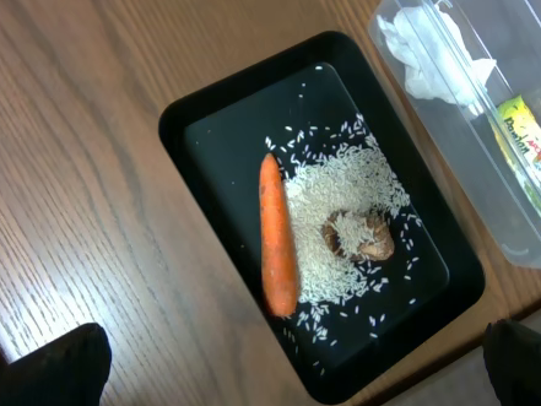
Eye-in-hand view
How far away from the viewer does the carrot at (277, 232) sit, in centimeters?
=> 33.2
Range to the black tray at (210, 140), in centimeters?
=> 35.2
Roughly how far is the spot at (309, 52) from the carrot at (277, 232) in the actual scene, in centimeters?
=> 16.6
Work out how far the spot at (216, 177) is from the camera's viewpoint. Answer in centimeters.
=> 35.0
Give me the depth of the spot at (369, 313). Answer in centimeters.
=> 35.8
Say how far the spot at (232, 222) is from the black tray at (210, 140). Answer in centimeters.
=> 7.4
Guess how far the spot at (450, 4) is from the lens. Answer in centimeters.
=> 40.6
